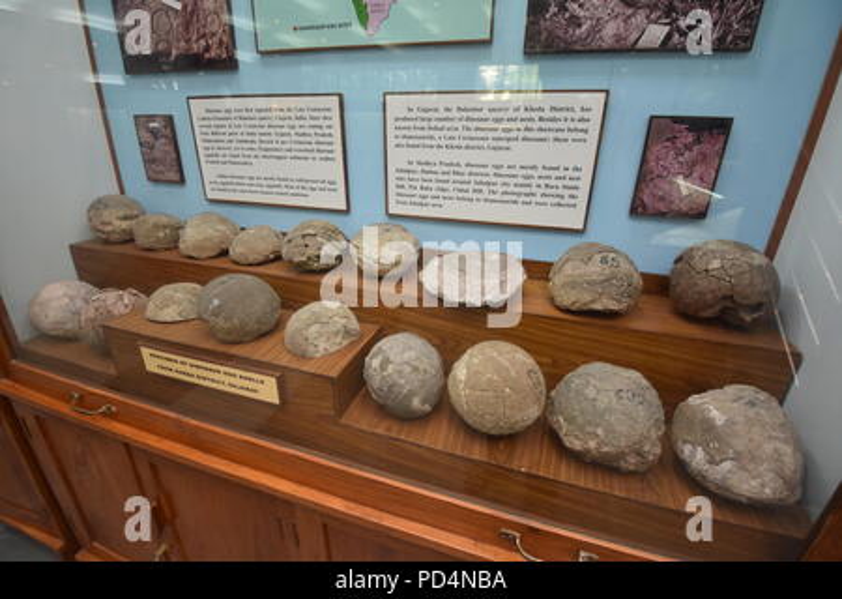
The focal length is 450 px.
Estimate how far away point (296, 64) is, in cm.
88.6
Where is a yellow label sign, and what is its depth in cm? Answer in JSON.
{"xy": [212, 375], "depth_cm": 75.5}
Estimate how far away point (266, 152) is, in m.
0.977
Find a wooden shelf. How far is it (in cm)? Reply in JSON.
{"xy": [566, 465], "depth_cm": 64.5}
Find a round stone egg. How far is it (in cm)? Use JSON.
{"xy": [740, 446], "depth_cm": 57.2}
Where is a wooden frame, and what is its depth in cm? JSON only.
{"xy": [496, 92], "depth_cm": 78.0}
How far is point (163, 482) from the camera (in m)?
0.887
